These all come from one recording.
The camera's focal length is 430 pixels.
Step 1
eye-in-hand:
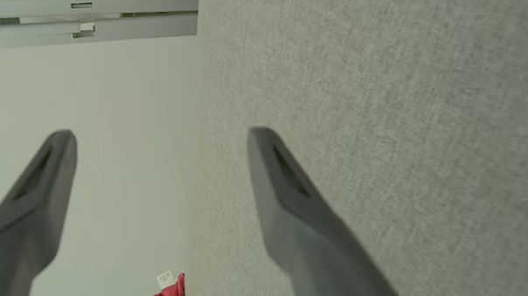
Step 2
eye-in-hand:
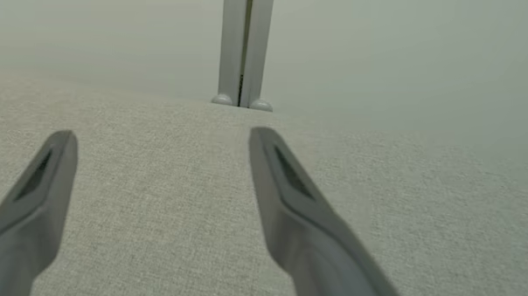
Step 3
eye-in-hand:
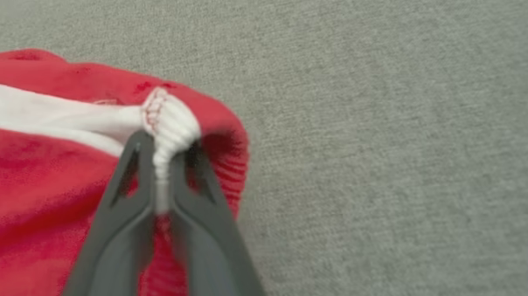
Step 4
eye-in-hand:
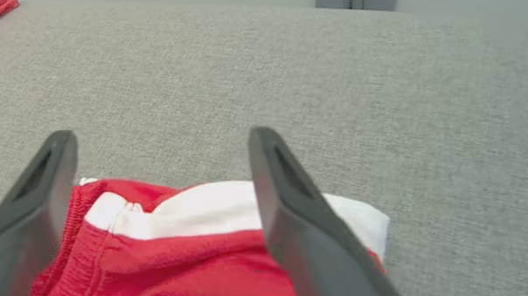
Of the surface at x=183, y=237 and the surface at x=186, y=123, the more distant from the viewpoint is the surface at x=186, y=123.
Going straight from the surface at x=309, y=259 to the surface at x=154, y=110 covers 236 millimetres.
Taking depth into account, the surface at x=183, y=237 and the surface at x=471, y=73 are 221 millimetres apart.
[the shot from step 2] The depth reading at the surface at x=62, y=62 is 782 millimetres.
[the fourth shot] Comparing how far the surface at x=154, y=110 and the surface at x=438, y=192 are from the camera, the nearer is the surface at x=438, y=192.
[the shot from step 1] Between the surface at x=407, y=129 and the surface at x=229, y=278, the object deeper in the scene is the surface at x=229, y=278.
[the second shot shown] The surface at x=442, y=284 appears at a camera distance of 288 millimetres.
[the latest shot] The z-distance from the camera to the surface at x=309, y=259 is 83 millimetres.
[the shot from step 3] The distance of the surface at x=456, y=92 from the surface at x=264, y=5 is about 91 millimetres.
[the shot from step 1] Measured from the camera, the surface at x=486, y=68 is 139 millimetres away.
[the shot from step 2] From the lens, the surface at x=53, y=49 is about 770 millimetres away.
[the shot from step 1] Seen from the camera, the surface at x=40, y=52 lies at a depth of 659 millimetres.
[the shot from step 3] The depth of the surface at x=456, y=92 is 162 millimetres.
